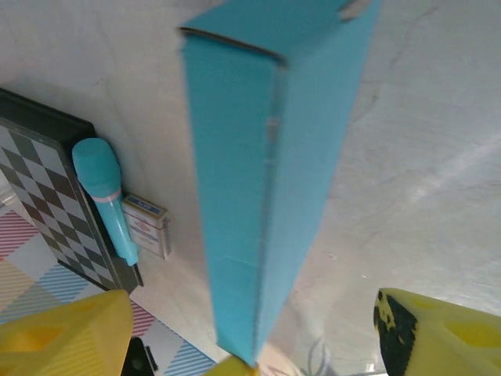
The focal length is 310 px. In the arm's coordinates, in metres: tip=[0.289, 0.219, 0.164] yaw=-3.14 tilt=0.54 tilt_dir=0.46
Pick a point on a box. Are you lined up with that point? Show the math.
Box: at (258, 157)
Spot straight below the gripper: (362, 108)
Gap right in the image ≈ -0.008 m
Gap up in the image ≈ 0.040 m (as if seen from straight overhead; perspective puts the point's pixel below the landing spot)
Image right, in the arm's axes = (cos(yaw), sin(yaw)) = (cos(-3.14), sin(-3.14)) = (-1.000, -0.002)
Image up, in the arm's axes = (-sin(yaw), cos(yaw)) = (0.002, -1.000)
Move = gap right × image right + gap up × image up = -0.008 × (-1.000, -0.002) + 0.040 × (0.002, -1.000) = (0.008, -0.040) m
Target = tip + move = (0.289, 0.219) + (0.008, -0.040) = (0.297, 0.179) m
Length of the move = √(0.008² + (-0.040)²) = 0.041 m
Lined up (within 0.02 m)? 0.041 ≥ 0.02, so no
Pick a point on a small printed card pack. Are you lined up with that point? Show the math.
Small printed card pack: at (146, 225)
Spot straight below the gripper: (362, 108)
Gap right in the image ≈ -0.221 m
Gap up in the image ≈ -0.194 m
Image right, in the arm's axes = (cos(yaw), sin(yaw)) = (cos(-3.14), sin(-3.14)) = (-1.000, -0.002)
Image up, in the arm's axes = (-sin(yaw), cos(yaw)) = (0.002, -1.000)
Move = gap right × image right + gap up × image up = -0.221 × (-1.000, -0.002) + (-0.194) × (0.002, -1.000) = (0.221, 0.194) m
Target = tip + move = (0.289, 0.219) + (0.221, 0.194) = (0.510, 0.413) m
Length of the move = √(0.221² + 0.194²) = 0.294 m
Lined up (within 0.02 m)? 0.294 ≥ 0.02, so no
